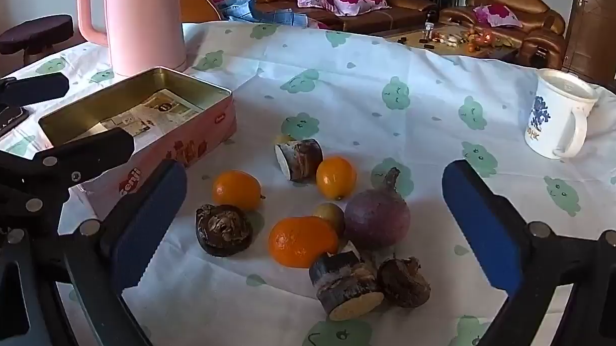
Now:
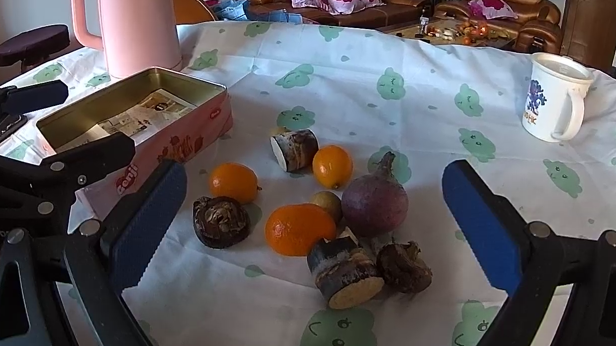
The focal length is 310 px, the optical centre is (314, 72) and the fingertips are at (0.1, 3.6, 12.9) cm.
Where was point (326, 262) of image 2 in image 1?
[329, 276]
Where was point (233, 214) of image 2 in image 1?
[236, 223]
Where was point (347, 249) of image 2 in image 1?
[349, 264]
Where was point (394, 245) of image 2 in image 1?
[395, 260]
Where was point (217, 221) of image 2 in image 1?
[221, 230]
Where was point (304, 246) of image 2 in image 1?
[307, 258]
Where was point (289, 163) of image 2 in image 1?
[293, 172]
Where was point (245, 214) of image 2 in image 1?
[248, 224]
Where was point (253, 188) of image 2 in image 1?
[256, 196]
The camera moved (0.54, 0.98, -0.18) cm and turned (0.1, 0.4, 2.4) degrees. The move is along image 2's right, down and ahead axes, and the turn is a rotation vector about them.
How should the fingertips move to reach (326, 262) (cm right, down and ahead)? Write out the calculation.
Same point in image 1: (329, 276)
Lens distortion: too large to triangulate
Estimated depth ≈ 15.5 cm
Right of the camera ≈ 0.7 cm
Down from the camera ≈ 11.0 cm
From the fingertips = (right, down, depth) - fingertips = (0.7, 11.0, 15.5) - (0.1, 3.6, 12.9) = (0.6, 7.4, 2.6) cm
Would closing now pinch that exact spot? no
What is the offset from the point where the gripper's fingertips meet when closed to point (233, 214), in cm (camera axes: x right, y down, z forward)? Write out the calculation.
Same point in image 1: (236, 223)
Lens distortion: too large to triangulate
Estimated depth ≈ 19.9 cm
Right of the camera ≈ -5.8 cm
Down from the camera ≈ 10.1 cm
From the fingertips = (right, down, depth) - fingertips = (-5.8, 10.1, 19.9) - (0.1, 3.6, 12.9) = (-5.9, 6.5, 7.0) cm
Would closing now pinch that exact spot? no
